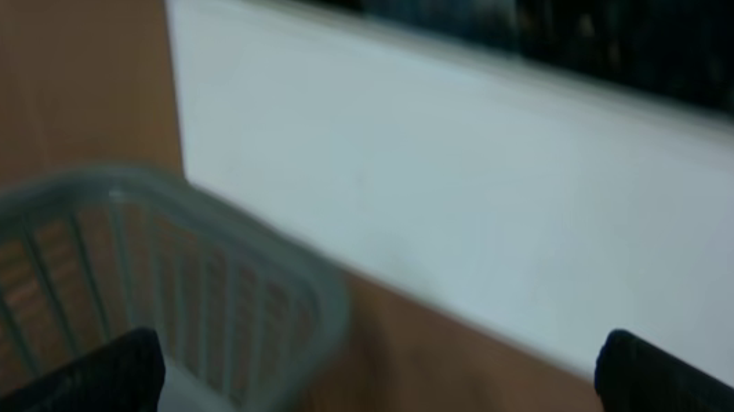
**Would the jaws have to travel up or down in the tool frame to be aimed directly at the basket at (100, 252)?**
In the gripper's frame, pointing straight at the basket at (100, 252) requires the gripper to move down.

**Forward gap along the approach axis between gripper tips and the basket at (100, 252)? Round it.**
Only counting the approach direction, the basket at (100, 252) is forward of the fingertip plane by 29cm.

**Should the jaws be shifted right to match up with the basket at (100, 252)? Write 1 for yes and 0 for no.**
0

